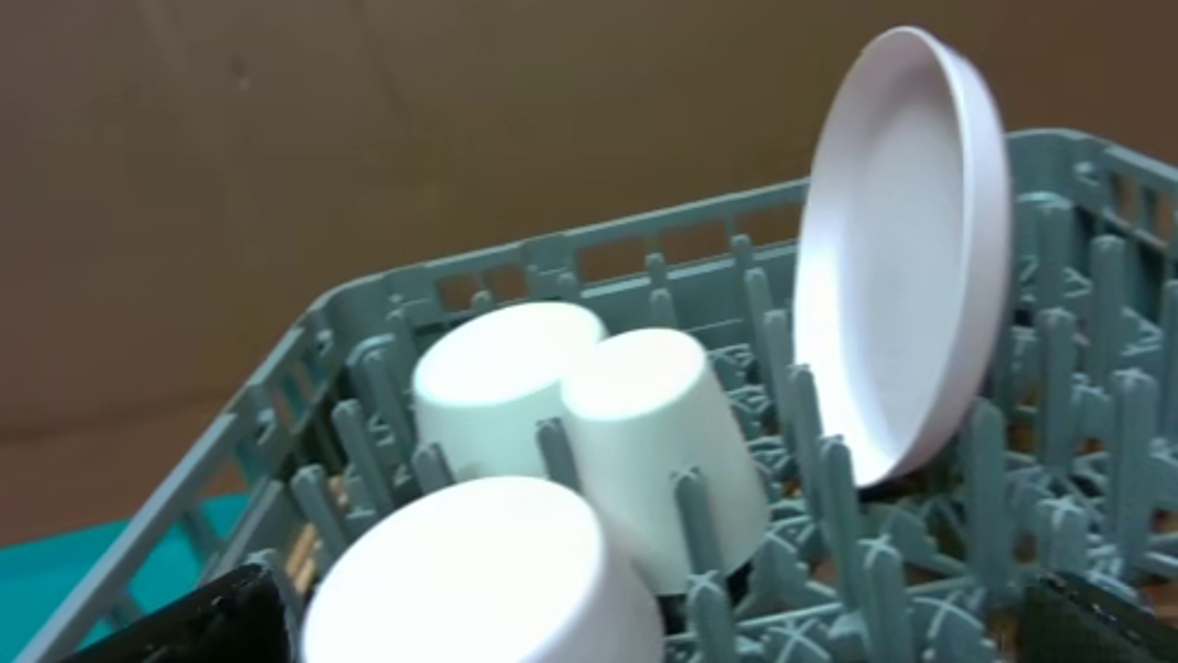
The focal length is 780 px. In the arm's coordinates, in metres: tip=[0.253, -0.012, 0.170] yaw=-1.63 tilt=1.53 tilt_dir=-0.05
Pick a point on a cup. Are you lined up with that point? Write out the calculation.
Cup: pixel (480, 626)
Going straight down, the gripper lands: below the image
Gap right in the image ≈ -0.068 m
Gap up in the image ≈ 0.086 m
Image right, in the arm's axes = (cos(yaw), sin(yaw)) = (cos(-1.63), sin(-1.63)) = (-0.059, -0.998)
Image up, in the arm's axes = (-sin(yaw), cos(yaw)) = (0.998, -0.059)
Move = gap right × image right + gap up × image up = -0.068 × (-0.059, -0.998) + 0.086 × (0.998, -0.059) = (0.090, 0.063) m
Target = tip + move = (0.253, -0.012) + (0.090, 0.063) = (0.343, 0.051) m
Length of the move = √(0.090² + 0.063²) = 0.110 m
Lined up (within 0.02 m)? 0.110 ≥ 0.02, so no
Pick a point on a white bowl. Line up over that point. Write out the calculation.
White bowl: pixel (904, 249)
Going straight down, the gripper lands: below the image
Gap right in the image ≈ 0.097 m
Gap up in the image ≈ 0.246 m
Image right, in the arm's axes = (cos(yaw), sin(yaw)) = (cos(-1.63), sin(-1.63)) = (-0.059, -0.998)
Image up, in the arm's axes = (-sin(yaw), cos(yaw)) = (0.998, -0.059)
Move = gap right × image right + gap up × image up = 0.097 × (-0.059, -0.998) + 0.246 × (0.998, -0.059) = (0.240, -0.111) m
Target = tip + move = (0.253, -0.012) + (0.240, -0.111) = (0.493, -0.123) m
Length of the move = √(0.240² + (-0.111)²) = 0.264 m
Lined up before the move (within 0.02 m)? 0.264 ≥ 0.02, so no
